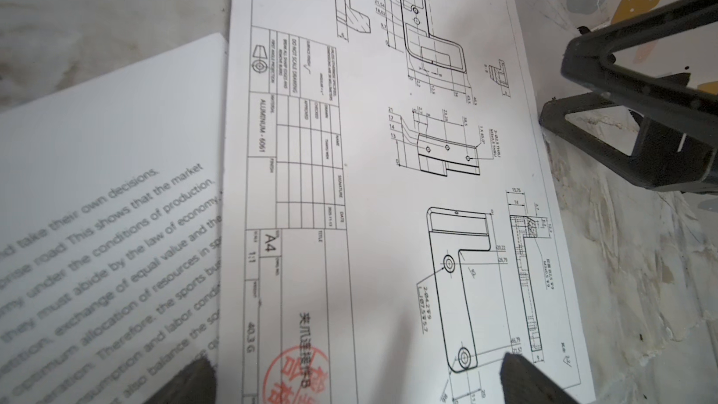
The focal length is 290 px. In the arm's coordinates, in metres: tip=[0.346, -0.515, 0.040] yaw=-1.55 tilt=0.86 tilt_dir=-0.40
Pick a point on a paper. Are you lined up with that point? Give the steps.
Paper: pixel (80, 182)
Spot straight below the gripper: (330, 367)
Gap right in the image ≈ -0.085 m
Gap up in the image ≈ 0.057 m
Image right, in the arm's axes = (cos(yaw), sin(yaw)) = (cos(-1.55), sin(-1.55)) = (0.021, -1.000)
Image up, in the arm's axes = (-sin(yaw), cos(yaw)) = (1.000, 0.021)
Move = gap right × image right + gap up × image up = -0.085 × (0.021, -1.000) + 0.057 × (1.000, 0.021) = (0.055, 0.086) m
New position = tip + move = (0.346, -0.515) + (0.055, 0.086) = (0.401, -0.429) m
Distance to move = √(0.055² + 0.086²) = 0.102 m
Lined up (within 0.02 m)? 0.102 ≥ 0.02, so no
